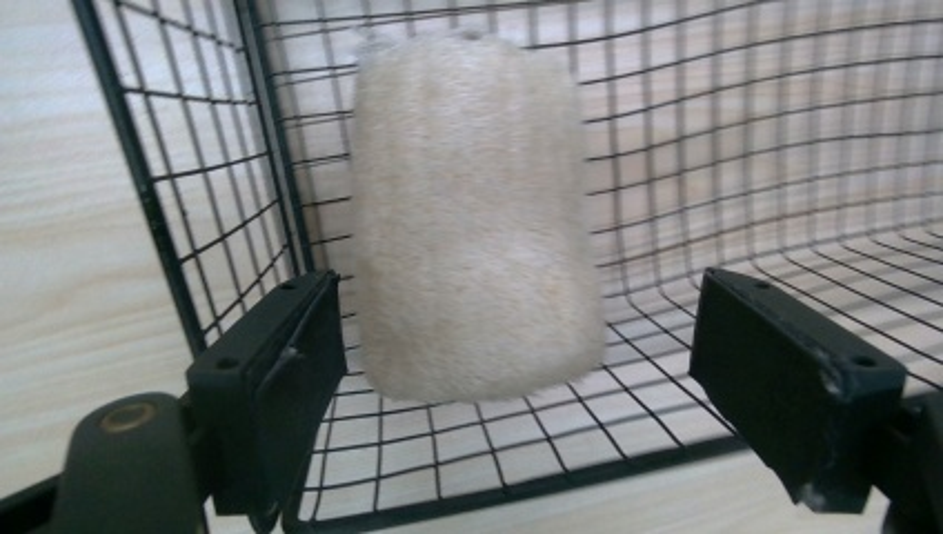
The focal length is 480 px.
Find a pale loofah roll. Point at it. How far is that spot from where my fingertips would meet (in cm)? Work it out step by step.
Where the fingertips would meet: pixel (512, 299), depth ≈ 11.4 cm
Pale loofah roll: pixel (479, 310), depth ≈ 10.2 cm
Ahead = object depth - fingertip depth = 10.2 - 11.4 = -1.2 cm
Right of the fingertips ≈ -0.8 cm
Down from the fingertips ≈ 0.2 cm
Straight-line distance = sqrt(ahead^2 + right^2 + down^2) = sqrt((-1.2)^2 + (-0.8)^2 + 0.2^2) = 1.5 cm
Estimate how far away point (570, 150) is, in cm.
11.0
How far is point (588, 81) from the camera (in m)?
0.161
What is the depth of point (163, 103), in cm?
14.1
